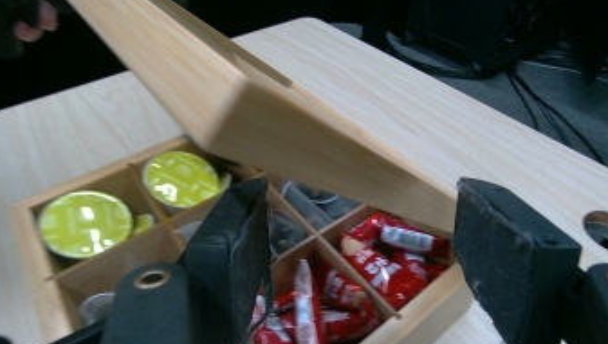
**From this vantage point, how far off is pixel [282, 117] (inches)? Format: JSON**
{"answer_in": 2.7}

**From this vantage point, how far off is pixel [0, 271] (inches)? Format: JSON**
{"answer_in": 12.8}

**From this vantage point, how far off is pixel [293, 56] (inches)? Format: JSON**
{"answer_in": 22.7}

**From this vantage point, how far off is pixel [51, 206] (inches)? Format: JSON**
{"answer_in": 10.7}

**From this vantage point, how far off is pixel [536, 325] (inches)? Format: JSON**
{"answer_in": 2.7}

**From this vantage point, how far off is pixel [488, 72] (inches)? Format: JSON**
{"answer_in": 65.6}

